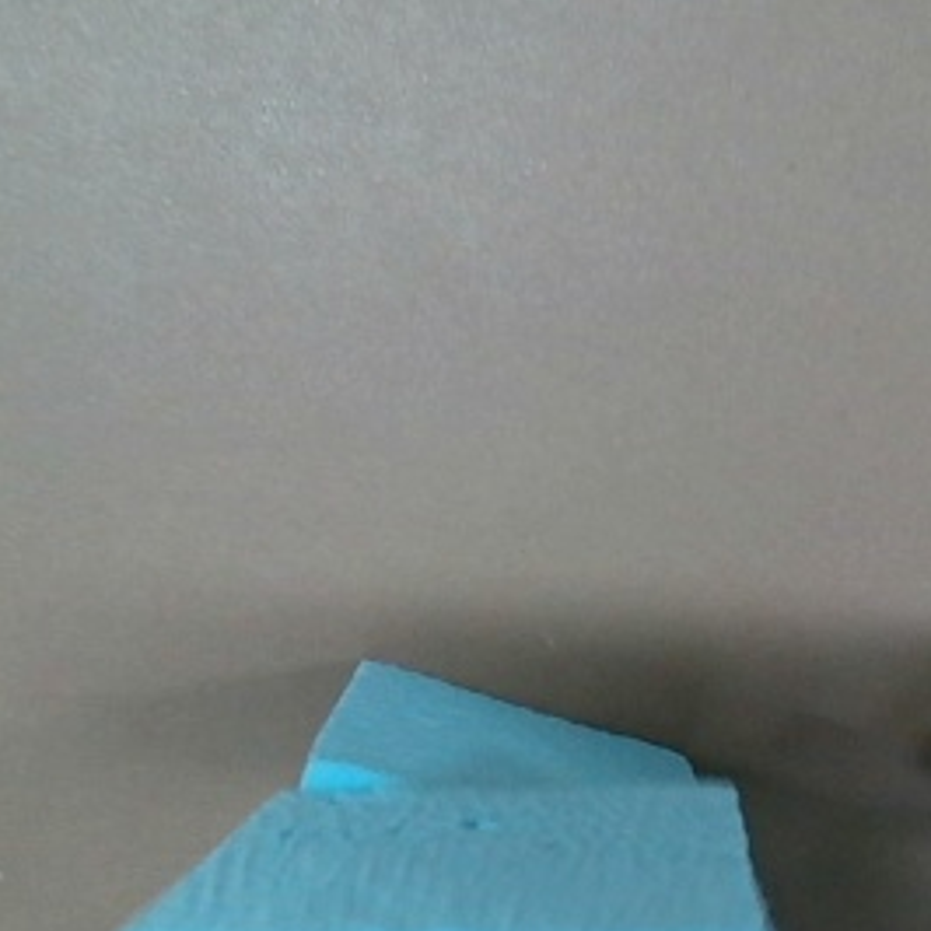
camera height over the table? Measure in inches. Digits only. 9.0
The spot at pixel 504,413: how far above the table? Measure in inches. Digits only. 0.0
